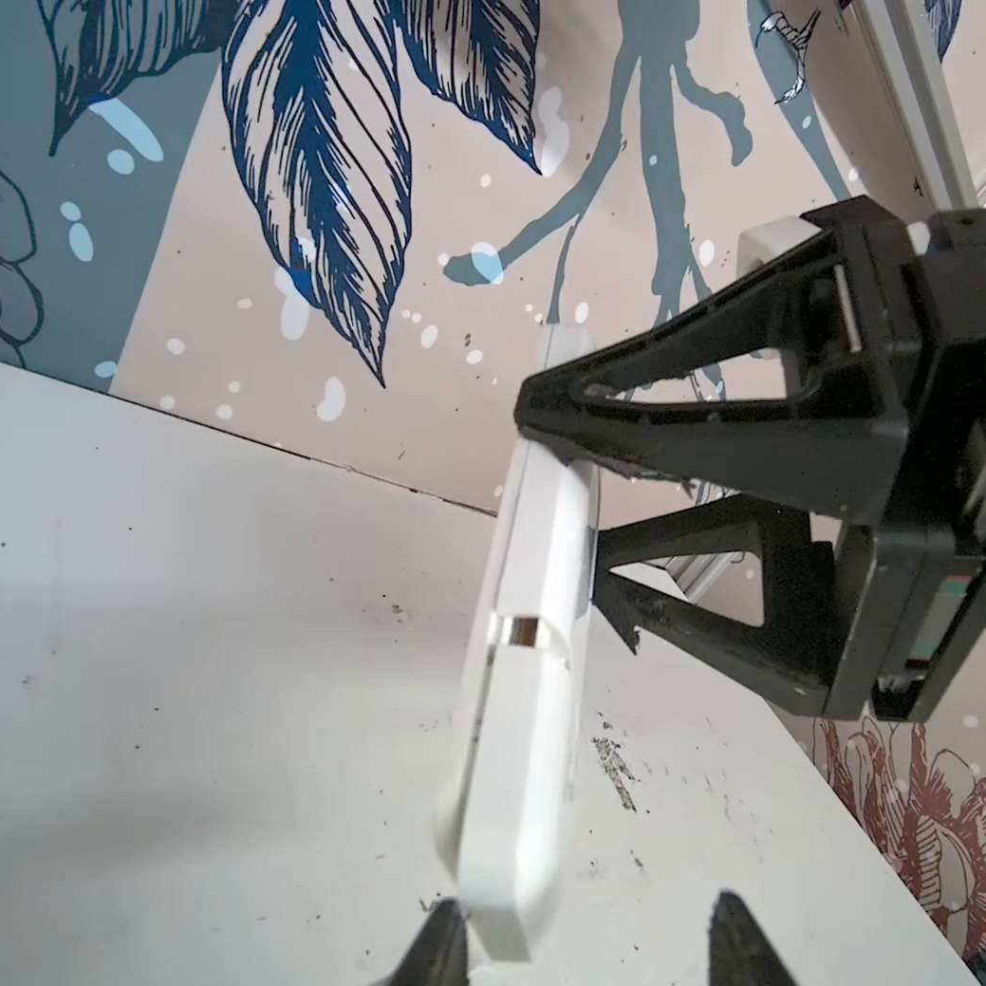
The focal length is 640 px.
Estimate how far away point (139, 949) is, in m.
0.166
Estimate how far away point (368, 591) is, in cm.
33.7
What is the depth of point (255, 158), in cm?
32.7
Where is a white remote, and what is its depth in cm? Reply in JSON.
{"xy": [526, 770], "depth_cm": 9.9}
